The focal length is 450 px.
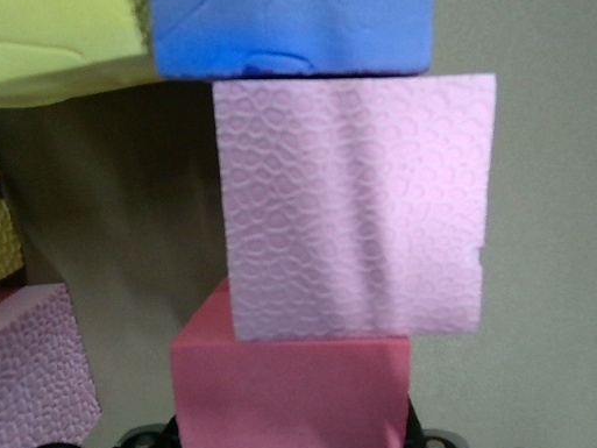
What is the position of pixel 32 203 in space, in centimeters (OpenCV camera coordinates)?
(-9.3, -0.7, 16.5)

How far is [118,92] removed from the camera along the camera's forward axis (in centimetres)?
15.5

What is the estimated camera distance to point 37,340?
0.155 metres

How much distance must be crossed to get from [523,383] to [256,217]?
145 millimetres

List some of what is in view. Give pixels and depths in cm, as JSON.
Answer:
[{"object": "pink block", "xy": [356, 207], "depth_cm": 9.8}, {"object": "purple block", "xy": [293, 15], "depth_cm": 9.3}, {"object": "red block", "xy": [290, 422], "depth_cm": 10.9}]

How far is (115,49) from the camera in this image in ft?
0.308

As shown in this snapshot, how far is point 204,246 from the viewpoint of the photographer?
0.548 feet

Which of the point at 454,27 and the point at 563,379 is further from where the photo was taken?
the point at 563,379

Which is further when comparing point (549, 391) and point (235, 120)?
point (549, 391)

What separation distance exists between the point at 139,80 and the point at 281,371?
8.4 cm

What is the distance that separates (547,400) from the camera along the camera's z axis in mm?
180

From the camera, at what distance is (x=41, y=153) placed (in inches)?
6.32

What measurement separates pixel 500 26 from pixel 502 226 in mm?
68

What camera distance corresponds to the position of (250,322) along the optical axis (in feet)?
0.347

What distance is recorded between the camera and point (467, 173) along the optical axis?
0.310 feet

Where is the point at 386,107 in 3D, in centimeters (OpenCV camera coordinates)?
(1.8, -2.4, 9.3)

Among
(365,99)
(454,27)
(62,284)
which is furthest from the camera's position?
(62,284)

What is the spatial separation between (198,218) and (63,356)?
0.234ft
